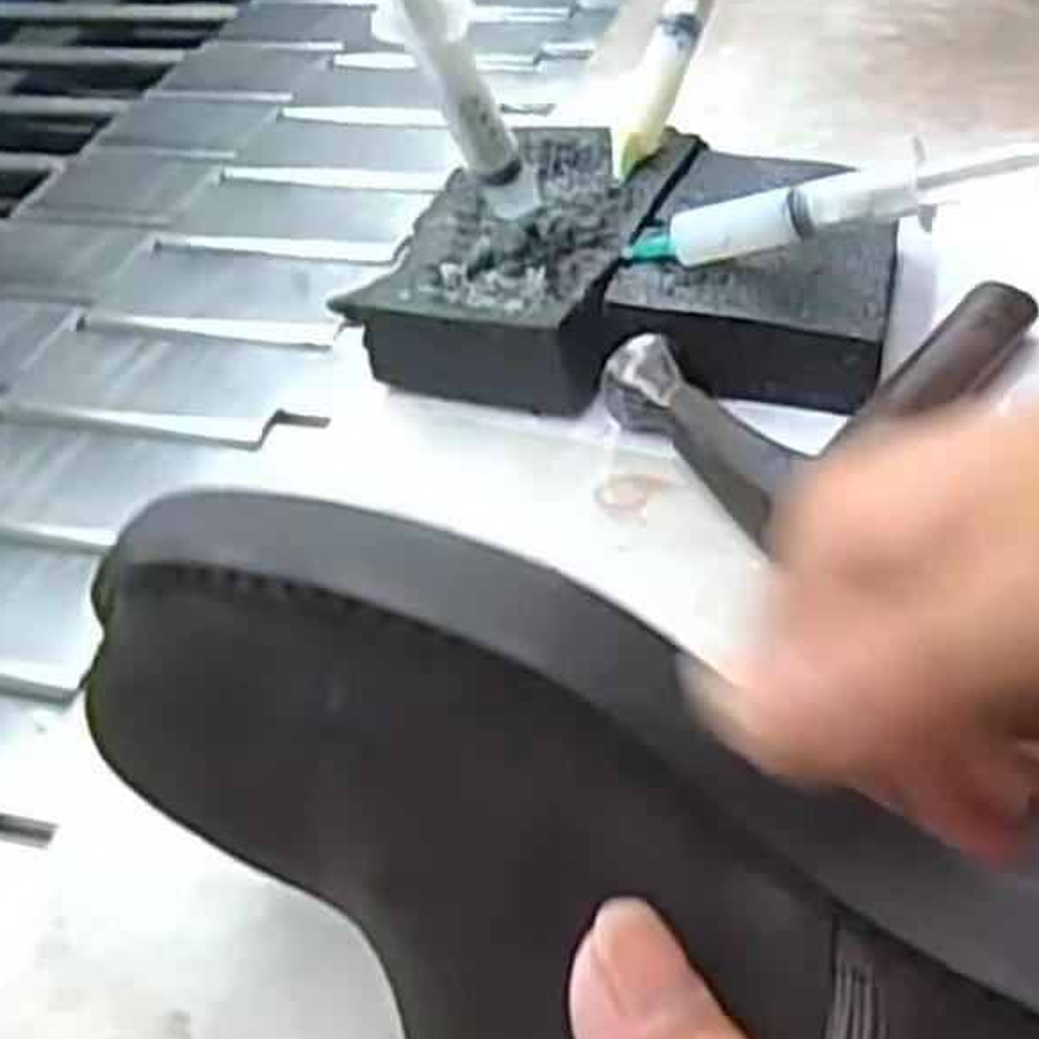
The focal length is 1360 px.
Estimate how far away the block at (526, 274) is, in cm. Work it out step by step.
Endpoints: (332, 307), (704, 146)
Real size ≈ 14.0 cm
Size in pixels = √((704 − 332)² + (307 − 146)²) = 405 px
Depth = focal length × real size ÷ size in pixels = 1360 × 14.0 ÷ 405 = 47.0 cm
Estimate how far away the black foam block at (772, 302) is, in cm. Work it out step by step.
Endpoints: (607, 287), (895, 285)
Real size ≈ 9.6 cm
Size in pixels = √((895 − 607)² + (287 − 285)²) = 288 px
Depth = focal length × real size ÷ size in pixels = 1360 × 9.6 ÷ 288 = 45.3 cm
